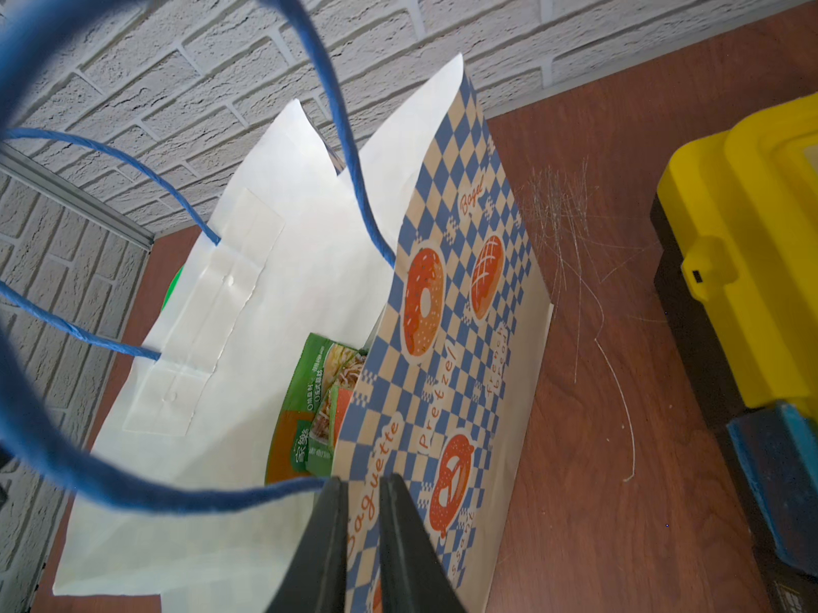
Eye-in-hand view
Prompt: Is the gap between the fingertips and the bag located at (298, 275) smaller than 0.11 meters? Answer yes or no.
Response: No

